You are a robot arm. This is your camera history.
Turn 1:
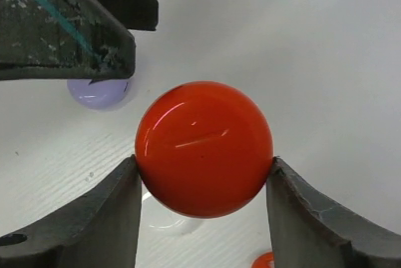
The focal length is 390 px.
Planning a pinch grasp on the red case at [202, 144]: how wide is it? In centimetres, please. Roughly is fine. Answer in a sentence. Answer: I'd say 5 cm.
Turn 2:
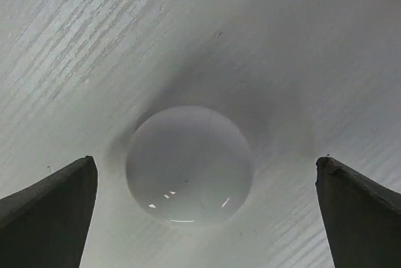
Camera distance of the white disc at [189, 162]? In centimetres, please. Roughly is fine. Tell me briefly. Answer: 14 cm from the camera.
